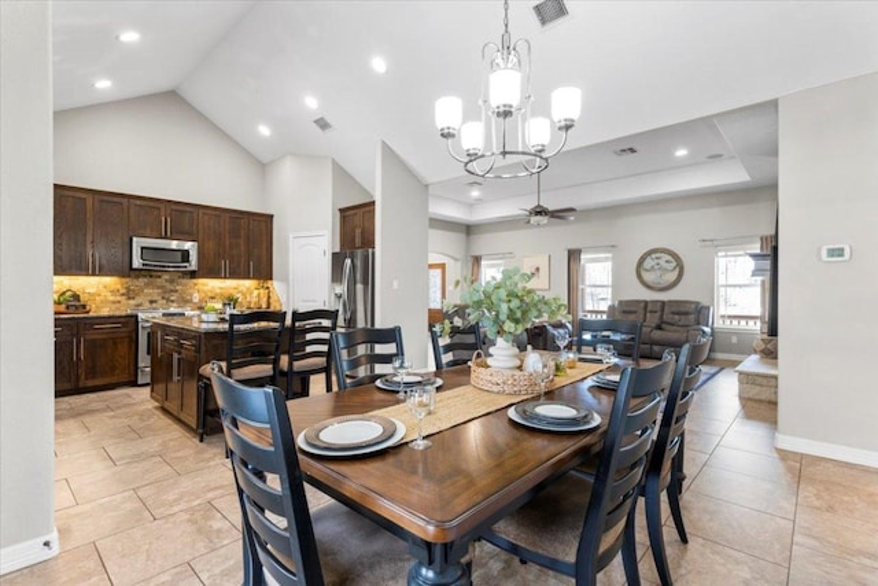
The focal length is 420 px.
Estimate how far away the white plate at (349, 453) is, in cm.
121.1
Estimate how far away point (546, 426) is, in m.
1.42
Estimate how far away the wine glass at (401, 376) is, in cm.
184.0
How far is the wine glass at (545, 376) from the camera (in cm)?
189.8
